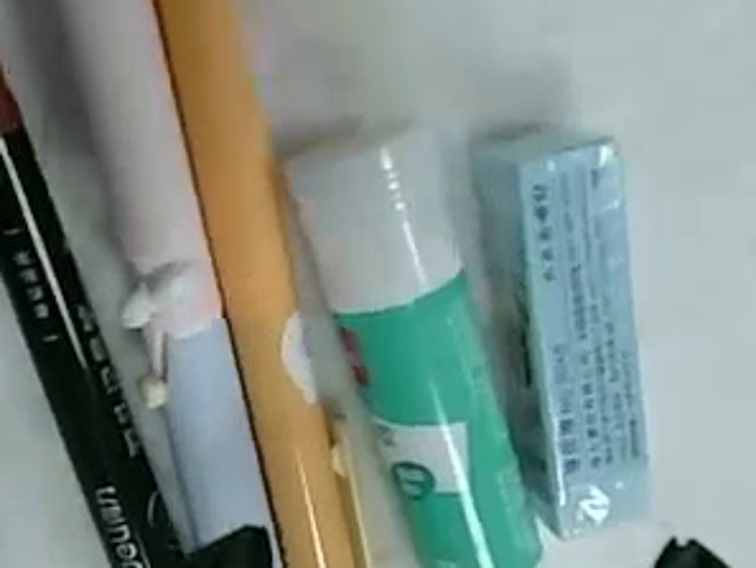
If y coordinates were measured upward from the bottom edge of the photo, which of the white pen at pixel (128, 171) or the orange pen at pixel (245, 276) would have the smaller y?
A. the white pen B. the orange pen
B.

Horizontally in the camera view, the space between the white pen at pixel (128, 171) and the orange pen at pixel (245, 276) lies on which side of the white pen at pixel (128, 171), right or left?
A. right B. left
A.

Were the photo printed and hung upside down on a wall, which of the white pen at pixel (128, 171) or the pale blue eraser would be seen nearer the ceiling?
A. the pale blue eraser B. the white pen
A.

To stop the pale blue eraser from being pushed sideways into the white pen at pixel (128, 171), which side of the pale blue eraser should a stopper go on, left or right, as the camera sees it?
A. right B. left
B.

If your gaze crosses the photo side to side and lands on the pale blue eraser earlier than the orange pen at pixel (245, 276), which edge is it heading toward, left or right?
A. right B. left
B.

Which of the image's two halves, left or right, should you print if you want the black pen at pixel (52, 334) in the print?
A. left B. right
A.

